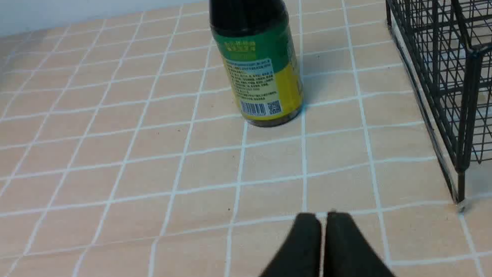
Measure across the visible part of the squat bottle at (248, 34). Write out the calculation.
True size ≈ 5.2 cm
Opposite edges: (215, 41), (289, 26)
Apparent size = √((289 - 215)² + (41 - 26)²) = 76 px
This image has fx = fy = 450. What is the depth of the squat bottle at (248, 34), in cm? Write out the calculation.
Distance from the camera = focal length · true size / apparent size = 450 · 5.2 / 76 = 30.8 cm
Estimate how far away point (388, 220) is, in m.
0.284
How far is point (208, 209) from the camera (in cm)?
31.1
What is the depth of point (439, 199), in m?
0.290
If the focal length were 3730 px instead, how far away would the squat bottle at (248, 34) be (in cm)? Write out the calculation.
Distance from the camera = focal length · true size / apparent size = 3730 · 5.2 / 76 = 255.2 cm
